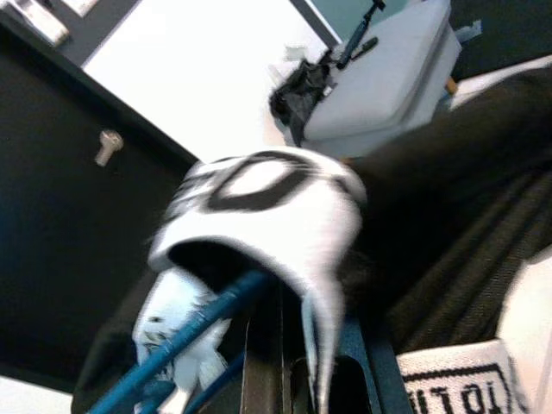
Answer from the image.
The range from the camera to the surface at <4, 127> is 37.2 in.
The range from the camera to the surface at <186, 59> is 43.6 in.
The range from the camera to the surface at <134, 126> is 41.9 in.
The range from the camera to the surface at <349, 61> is 46.6 in.
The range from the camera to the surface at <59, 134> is 40.1 in.
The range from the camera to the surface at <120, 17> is 39.0 in.
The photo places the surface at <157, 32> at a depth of 41.3 in.
